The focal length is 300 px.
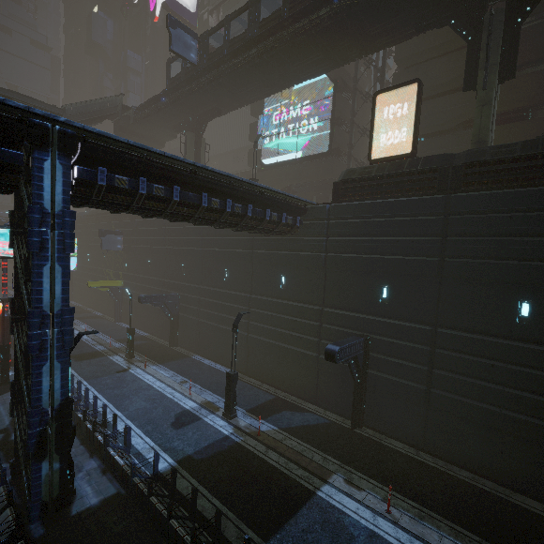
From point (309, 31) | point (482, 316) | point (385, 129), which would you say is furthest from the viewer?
point (385, 129)

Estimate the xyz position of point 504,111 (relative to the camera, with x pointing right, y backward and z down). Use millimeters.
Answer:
(16502, -21735, -11397)

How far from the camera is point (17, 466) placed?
10569 mm

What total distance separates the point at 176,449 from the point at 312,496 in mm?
6106

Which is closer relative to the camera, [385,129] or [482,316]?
[482,316]

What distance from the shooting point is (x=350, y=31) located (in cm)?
1943

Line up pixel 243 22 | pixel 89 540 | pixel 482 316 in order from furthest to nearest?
pixel 243 22 > pixel 482 316 > pixel 89 540

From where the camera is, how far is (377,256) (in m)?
15.4

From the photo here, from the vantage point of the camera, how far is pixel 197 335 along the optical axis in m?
25.9

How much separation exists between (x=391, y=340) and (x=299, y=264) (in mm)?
6835

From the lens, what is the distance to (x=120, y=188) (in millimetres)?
10804

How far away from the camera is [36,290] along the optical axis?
8719 mm

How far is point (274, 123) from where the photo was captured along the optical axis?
3384 centimetres

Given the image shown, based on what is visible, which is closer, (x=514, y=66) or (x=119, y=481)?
(x=119, y=481)

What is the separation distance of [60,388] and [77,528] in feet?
14.0

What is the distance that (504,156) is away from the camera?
493 inches

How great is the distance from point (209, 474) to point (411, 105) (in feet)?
93.7

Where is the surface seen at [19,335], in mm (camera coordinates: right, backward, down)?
(-8734, -10298, 2203)

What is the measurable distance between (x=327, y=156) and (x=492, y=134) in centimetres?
1690

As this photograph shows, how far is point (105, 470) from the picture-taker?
11460 mm

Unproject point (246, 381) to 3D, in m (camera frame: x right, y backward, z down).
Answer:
(-1.81, -20.71, 7.66)

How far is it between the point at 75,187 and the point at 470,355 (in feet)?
53.7

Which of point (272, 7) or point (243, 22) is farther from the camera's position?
point (243, 22)
